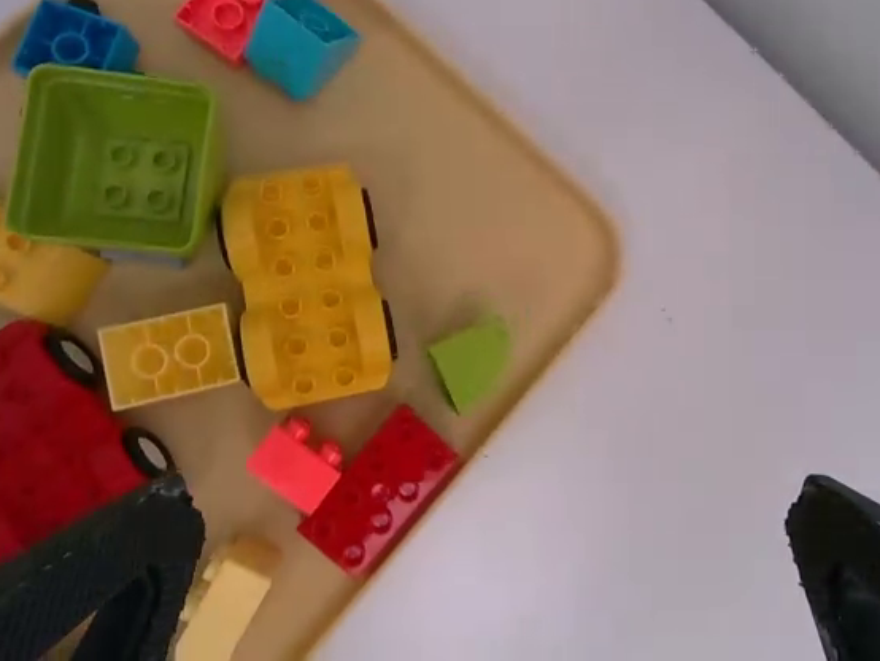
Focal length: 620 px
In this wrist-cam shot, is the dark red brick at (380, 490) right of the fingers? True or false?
False.
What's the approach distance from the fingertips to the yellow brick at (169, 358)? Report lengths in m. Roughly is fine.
0.13
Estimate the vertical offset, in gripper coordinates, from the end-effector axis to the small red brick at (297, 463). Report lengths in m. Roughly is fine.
down by 0.09
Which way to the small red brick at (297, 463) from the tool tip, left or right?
left
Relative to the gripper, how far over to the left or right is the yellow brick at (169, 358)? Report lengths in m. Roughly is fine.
left by 0.13
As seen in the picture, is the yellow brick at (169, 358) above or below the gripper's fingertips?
Above.
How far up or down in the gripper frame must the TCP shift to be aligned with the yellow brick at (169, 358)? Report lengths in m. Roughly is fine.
down by 0.06
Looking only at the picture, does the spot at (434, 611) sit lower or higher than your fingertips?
Lower.
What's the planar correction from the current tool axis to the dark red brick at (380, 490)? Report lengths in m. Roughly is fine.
left by 0.04, then down by 0.11
